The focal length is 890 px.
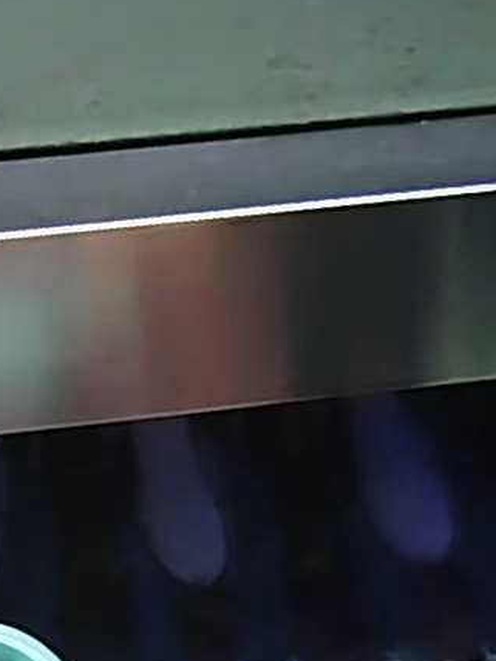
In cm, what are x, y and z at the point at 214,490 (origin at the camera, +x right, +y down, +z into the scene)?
(-2.9, 13.6, 74.7)

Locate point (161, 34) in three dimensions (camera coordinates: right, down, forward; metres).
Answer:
(-0.038, -0.120, 0.393)

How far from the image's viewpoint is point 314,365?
785 mm

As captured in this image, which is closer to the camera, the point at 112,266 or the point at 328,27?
the point at 328,27

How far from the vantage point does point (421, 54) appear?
390mm

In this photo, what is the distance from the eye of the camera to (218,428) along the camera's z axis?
763 mm

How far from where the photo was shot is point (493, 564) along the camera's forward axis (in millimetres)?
733

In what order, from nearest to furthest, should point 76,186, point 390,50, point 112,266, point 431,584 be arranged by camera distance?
point 76,186, point 390,50, point 112,266, point 431,584

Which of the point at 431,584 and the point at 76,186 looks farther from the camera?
the point at 431,584

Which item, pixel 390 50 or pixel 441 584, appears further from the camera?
pixel 441 584

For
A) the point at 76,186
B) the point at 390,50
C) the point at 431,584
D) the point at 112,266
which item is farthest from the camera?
the point at 431,584

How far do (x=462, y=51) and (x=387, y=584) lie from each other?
1.548 feet

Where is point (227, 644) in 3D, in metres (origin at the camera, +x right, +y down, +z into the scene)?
(-0.015, 0.254, 0.695)

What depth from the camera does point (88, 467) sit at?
0.800 metres

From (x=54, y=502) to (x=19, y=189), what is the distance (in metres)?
0.536

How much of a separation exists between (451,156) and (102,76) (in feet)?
0.452

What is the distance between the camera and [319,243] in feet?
2.535

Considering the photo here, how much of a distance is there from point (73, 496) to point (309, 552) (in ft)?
0.722

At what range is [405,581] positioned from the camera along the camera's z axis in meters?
0.738

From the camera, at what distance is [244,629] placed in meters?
0.698

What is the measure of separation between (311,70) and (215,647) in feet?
1.571

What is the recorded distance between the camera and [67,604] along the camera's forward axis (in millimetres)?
754

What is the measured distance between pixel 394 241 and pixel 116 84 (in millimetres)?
439
